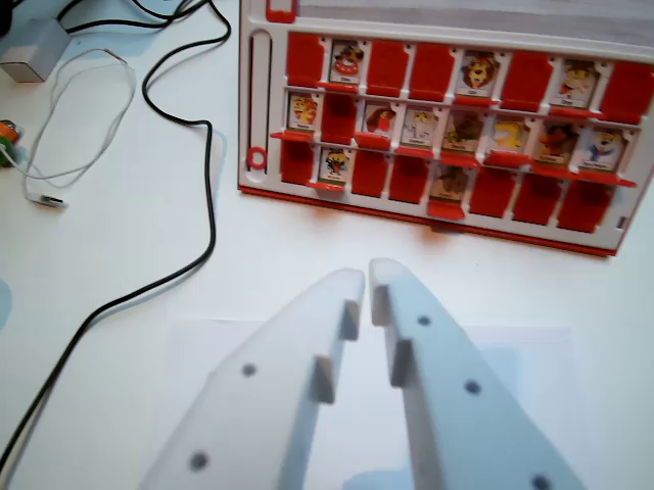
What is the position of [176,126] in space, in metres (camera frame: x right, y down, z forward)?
(-0.163, -0.115, 0.374)

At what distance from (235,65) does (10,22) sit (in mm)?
375

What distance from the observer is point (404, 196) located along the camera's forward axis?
288mm

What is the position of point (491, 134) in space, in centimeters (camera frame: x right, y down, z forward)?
(11.6, -7.3, 25.7)

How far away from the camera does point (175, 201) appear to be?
330 millimetres

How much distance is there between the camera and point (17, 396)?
0.264 metres

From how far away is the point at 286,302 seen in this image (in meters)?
0.280

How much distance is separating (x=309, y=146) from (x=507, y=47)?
0.155 metres

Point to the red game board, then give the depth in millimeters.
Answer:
(261, 153), 305 millimeters

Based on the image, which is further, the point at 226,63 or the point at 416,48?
the point at 226,63

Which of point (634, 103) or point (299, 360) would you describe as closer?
point (299, 360)

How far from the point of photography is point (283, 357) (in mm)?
69

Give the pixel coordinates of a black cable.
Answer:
[209,184]

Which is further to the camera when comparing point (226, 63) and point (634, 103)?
point (226, 63)

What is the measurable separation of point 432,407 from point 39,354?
33.7 centimetres

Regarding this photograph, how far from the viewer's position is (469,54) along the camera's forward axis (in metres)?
0.239

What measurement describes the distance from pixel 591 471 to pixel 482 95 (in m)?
0.250

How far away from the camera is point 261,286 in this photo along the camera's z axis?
0.937ft

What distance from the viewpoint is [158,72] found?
1.357ft
